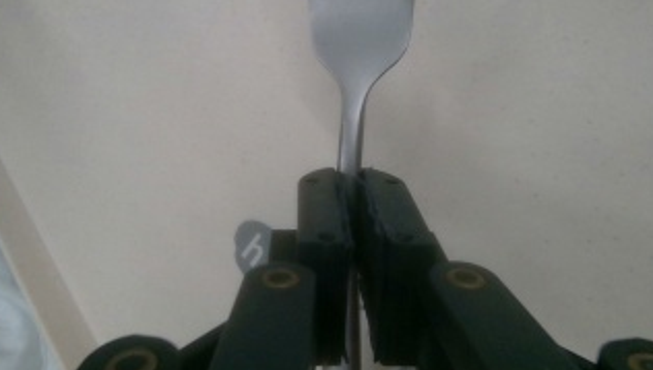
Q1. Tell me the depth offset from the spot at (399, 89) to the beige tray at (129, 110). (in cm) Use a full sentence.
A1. The beige tray at (129, 110) sits deeper in the scene than the spot at (399, 89), by 3.7cm.

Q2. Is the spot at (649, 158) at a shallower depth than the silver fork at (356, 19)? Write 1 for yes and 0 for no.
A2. 0

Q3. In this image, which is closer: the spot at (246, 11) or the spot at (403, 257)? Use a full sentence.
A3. Checking the spot at (246, 11) against the spot at (403, 257), the one with less depth is the spot at (403, 257).

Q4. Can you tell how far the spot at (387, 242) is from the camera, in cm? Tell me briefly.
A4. The camera depth at the spot at (387, 242) is 7.5cm.

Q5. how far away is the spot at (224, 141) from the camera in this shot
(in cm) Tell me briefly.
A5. The depth of the spot at (224, 141) is 15.8cm.

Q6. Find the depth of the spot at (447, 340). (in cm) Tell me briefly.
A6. The camera is separated from the spot at (447, 340) by 6.2cm.

